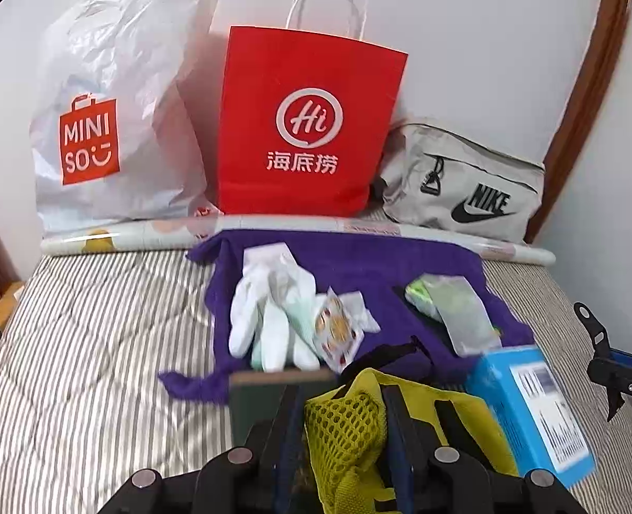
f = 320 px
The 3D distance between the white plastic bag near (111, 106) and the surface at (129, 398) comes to 11.9 inches.
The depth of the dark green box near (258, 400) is 7.6 inches.
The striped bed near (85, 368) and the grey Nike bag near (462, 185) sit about 21.9 inches from each other.
